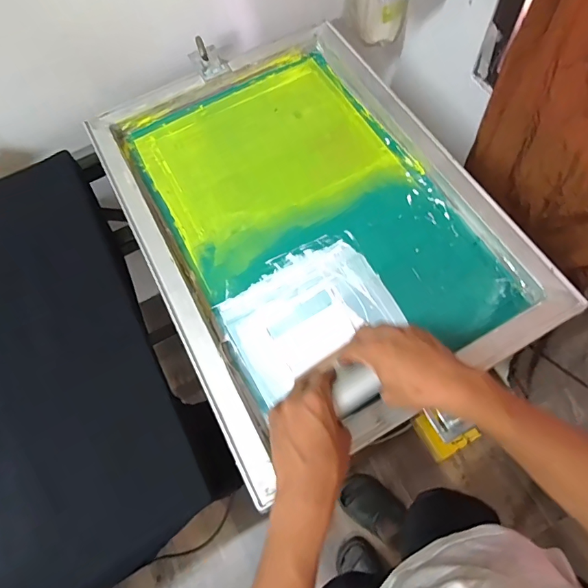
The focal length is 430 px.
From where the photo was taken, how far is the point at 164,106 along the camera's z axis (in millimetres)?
746

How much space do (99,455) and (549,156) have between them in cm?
87.5

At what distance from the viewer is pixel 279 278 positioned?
0.602m

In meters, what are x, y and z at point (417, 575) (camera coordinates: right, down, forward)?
(0.154, 0.350, 0.524)

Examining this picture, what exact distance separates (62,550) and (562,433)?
0.564 m

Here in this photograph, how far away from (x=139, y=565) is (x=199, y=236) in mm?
438

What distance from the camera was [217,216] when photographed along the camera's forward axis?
2.151 ft

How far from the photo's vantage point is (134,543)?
547mm

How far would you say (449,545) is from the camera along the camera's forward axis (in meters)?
0.554

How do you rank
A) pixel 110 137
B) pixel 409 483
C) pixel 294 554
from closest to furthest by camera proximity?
pixel 294 554
pixel 110 137
pixel 409 483

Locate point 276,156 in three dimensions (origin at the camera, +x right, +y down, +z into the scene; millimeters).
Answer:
(-28, -222, 686)

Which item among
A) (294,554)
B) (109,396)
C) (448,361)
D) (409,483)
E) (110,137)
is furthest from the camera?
(409,483)

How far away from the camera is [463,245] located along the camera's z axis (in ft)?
1.937

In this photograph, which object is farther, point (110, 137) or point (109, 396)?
point (110, 137)

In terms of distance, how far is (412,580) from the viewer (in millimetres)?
522

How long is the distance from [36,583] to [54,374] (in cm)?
24.3

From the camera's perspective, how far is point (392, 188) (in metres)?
0.644

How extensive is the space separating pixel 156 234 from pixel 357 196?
0.995 feet

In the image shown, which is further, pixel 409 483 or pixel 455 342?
pixel 409 483

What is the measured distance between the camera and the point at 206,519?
1.304 m

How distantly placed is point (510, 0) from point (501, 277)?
479mm

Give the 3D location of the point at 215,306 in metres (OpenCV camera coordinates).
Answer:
(-0.107, 0.017, 0.597)
